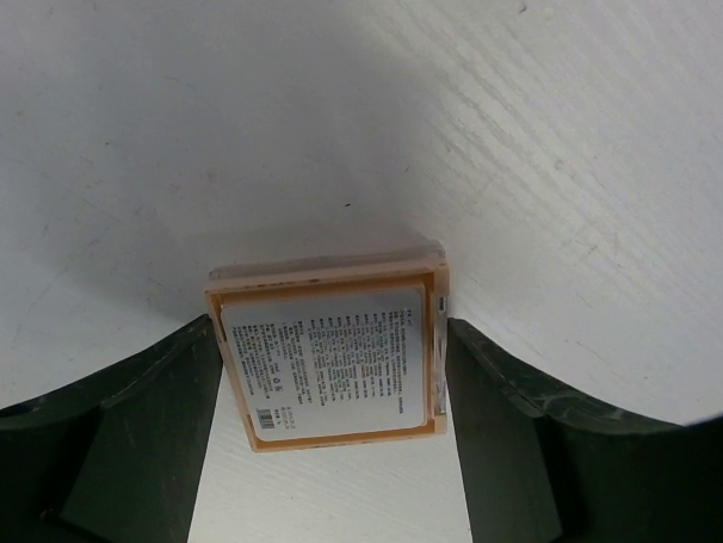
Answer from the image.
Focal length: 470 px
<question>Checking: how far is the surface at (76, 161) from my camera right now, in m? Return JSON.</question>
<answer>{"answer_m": 0.118}</answer>
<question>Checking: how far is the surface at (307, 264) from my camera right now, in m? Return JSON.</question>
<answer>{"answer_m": 0.138}</answer>
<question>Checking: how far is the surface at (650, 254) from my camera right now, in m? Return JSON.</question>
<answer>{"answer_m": 0.148}</answer>
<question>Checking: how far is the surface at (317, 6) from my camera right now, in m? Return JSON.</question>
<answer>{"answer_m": 0.105}</answer>
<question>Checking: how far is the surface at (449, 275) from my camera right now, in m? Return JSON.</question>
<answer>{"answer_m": 0.137}</answer>
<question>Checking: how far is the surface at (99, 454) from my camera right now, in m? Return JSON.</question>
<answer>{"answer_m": 0.074}</answer>
